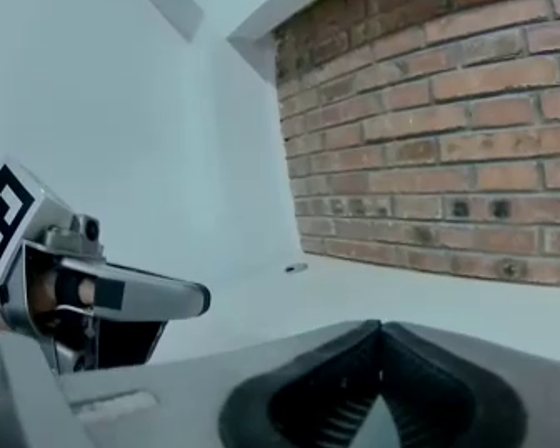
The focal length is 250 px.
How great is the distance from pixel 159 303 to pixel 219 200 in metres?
0.561

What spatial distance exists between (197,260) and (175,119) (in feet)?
1.243

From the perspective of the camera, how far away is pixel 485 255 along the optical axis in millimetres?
370

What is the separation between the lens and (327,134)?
623mm

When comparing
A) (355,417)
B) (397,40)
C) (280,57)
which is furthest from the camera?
(280,57)

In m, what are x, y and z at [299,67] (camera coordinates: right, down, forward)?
(0.029, -0.441, 0.652)

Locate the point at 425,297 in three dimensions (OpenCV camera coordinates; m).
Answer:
(0.262, 0.146, 0.410)

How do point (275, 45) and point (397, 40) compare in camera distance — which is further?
point (275, 45)

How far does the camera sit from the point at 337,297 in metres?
0.510

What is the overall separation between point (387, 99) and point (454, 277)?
16.34 inches

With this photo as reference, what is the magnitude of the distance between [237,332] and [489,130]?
1.926ft

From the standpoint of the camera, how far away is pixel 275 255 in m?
0.804

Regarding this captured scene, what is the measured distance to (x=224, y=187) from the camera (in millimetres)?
718

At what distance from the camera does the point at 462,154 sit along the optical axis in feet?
1.184

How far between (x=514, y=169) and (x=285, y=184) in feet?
2.058

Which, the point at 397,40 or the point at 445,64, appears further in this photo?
the point at 397,40

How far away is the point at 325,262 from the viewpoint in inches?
27.86

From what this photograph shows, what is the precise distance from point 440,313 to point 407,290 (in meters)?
0.104

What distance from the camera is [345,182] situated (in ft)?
2.010

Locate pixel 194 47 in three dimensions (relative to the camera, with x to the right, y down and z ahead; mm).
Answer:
(-286, -498, 677)

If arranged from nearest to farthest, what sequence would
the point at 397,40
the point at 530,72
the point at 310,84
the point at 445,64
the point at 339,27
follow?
the point at 530,72, the point at 445,64, the point at 397,40, the point at 339,27, the point at 310,84

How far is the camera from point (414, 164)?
1.476 ft

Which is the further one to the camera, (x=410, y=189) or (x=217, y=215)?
(x=217, y=215)
